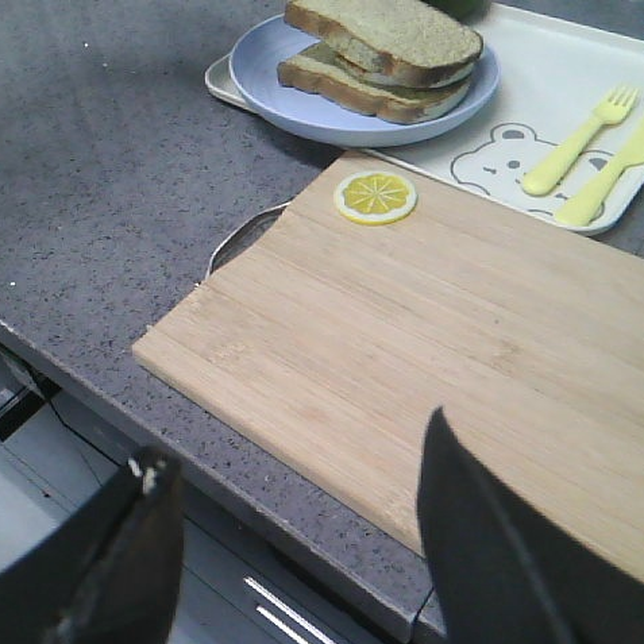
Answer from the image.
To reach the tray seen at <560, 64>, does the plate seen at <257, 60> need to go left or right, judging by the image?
Right.

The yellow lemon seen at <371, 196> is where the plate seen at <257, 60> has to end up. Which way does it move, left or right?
Right.

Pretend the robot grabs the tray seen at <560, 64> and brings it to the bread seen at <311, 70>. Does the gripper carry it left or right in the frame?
Left.

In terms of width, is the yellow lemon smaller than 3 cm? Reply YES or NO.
NO.

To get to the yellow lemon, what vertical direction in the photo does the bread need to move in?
Down.

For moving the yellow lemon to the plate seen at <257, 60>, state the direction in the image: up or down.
Up.

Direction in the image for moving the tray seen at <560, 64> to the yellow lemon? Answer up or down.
Down.

